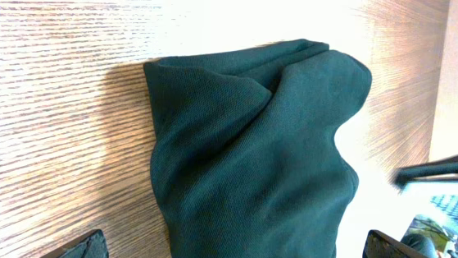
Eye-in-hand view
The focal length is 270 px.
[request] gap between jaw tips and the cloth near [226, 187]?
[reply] approx. 58mm
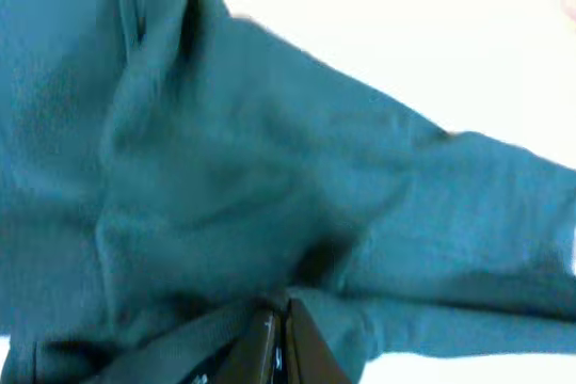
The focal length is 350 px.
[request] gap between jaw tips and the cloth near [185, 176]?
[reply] approx. 122mm
